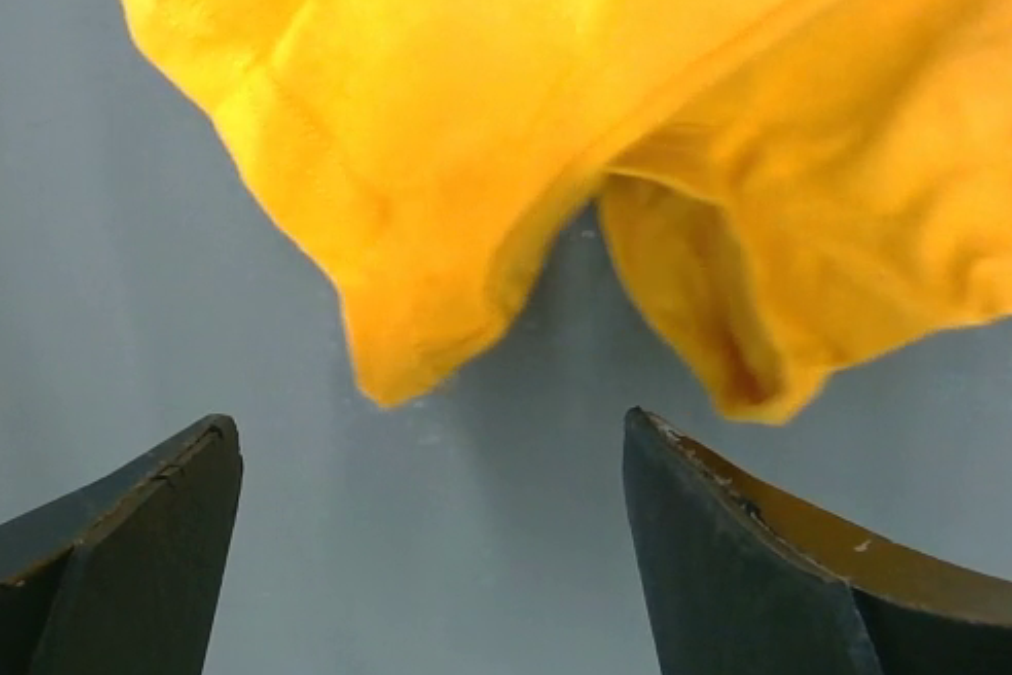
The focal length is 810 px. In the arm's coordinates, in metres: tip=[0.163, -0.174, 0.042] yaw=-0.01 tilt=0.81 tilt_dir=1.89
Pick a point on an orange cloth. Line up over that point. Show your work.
Orange cloth: pixel (788, 50)
Where the gripper would land: (478, 399)
Gap right in the image ≈ 0.059 m
Gap up in the image ≈ 0.068 m
Image right, in the arm's axes = (cos(yaw), sin(yaw)) = (cos(-0.01), sin(-0.01)) = (1.000, -0.010)
Image up, in the arm's axes = (-sin(yaw), cos(yaw)) = (0.010, 1.000)
Move = gap right × image right + gap up × image up = 0.059 × (1.000, -0.010) + 0.068 × (0.010, 1.000) = (0.060, 0.067) m
Target = tip + move = (0.163, -0.174) + (0.060, 0.067) = (0.223, -0.107) m
Distance to move = √(0.060² + 0.067²) = 0.090 m
Lined up before moving (within 0.02 m)? 0.090 ≥ 0.02, so no
